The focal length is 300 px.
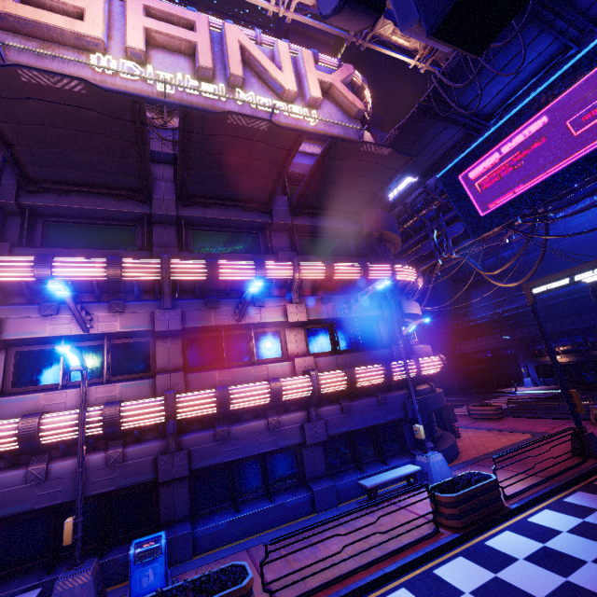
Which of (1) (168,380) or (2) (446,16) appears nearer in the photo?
(2) (446,16)

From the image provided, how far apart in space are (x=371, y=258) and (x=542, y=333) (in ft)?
26.8

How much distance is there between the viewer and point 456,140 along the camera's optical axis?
16000 mm

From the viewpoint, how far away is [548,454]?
12.6m

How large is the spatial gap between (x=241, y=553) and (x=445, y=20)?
11.6 m

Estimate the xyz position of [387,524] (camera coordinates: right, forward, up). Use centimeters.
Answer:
(270, 903, -684)

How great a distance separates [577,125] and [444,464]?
1458 centimetres

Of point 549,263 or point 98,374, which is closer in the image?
point 98,374

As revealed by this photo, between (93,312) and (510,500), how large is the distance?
48.0ft

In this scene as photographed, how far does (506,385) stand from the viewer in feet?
124

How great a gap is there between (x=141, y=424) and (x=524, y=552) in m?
10.5

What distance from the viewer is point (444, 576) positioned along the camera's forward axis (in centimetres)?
675

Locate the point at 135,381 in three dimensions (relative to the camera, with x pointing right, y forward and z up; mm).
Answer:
(-5338, 9789, -2707)

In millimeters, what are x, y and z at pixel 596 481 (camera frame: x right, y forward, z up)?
(10008, 10023, -6155)

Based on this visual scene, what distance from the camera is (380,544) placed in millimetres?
7465

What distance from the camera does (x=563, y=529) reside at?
25.5ft

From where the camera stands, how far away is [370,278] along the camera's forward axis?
1422 cm

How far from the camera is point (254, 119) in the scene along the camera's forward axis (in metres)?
9.41

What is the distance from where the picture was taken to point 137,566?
7.39 meters

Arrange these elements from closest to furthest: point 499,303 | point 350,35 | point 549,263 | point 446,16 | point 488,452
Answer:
point 446,16 < point 488,452 < point 350,35 < point 499,303 < point 549,263

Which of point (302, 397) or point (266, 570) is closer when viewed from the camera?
point (266, 570)

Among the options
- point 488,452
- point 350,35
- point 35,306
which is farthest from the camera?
point 350,35

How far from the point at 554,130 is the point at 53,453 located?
2181cm
